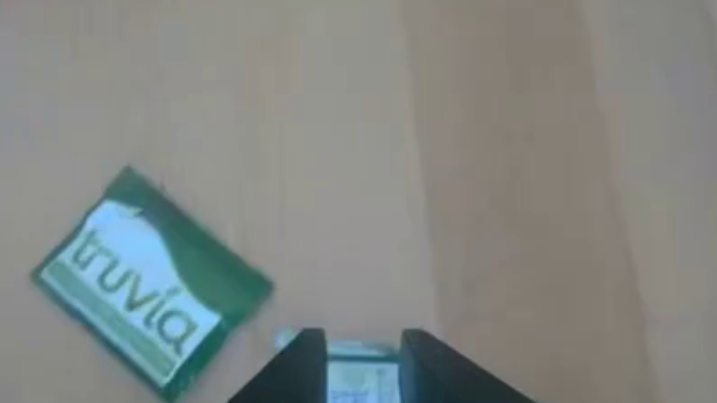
Would cropping away the left half of the photo leave the green packet located at <154, 284> in it? -> No.
Would a small leftward shift of the gripper, as seen by the wrist camera, take it away from or toward the green packet located at <154, 284>? -> Toward.
